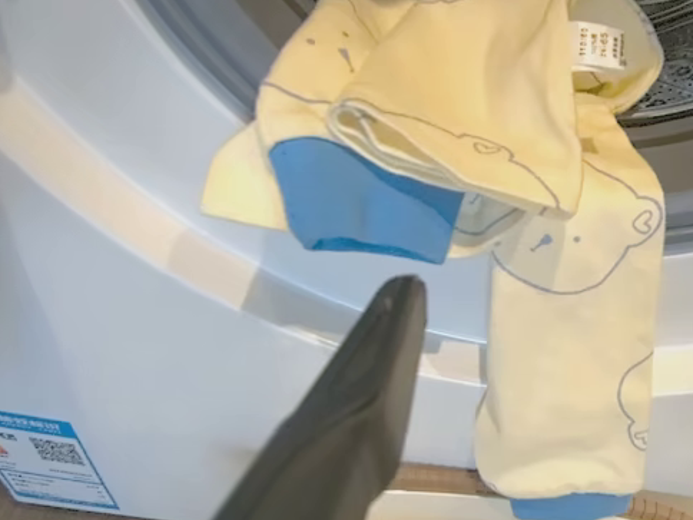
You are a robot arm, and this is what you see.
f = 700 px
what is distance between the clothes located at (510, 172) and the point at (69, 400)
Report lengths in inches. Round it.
roughly 11 inches

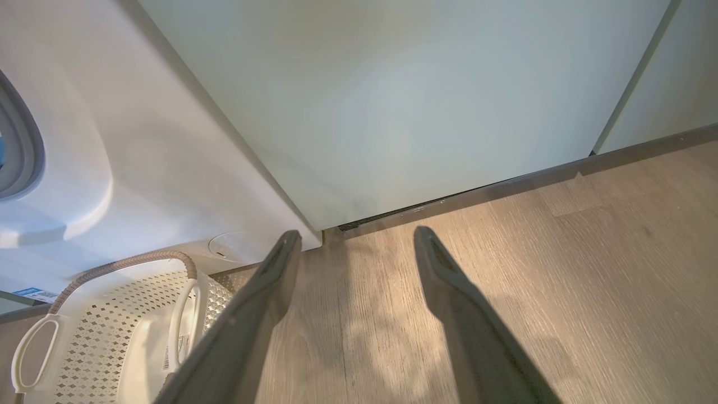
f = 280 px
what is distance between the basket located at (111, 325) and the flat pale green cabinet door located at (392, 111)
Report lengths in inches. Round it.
roughly 24 inches

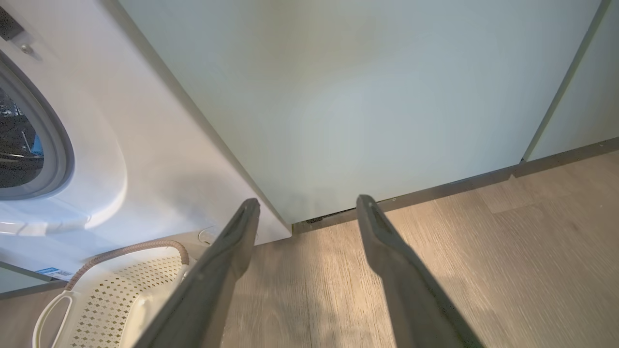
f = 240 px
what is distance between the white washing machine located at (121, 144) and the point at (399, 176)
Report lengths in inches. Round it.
roughly 15 inches

